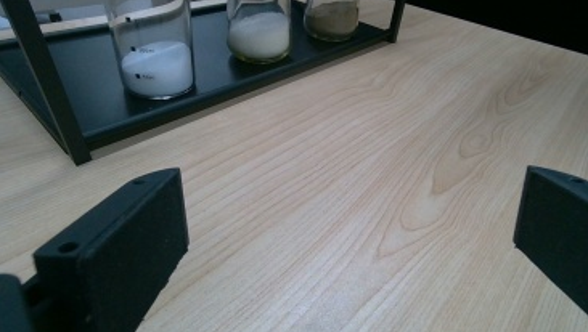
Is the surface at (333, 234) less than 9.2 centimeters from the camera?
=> No
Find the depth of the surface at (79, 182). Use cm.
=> 23 centimeters
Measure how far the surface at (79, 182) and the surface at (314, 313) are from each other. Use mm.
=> 167 millimeters
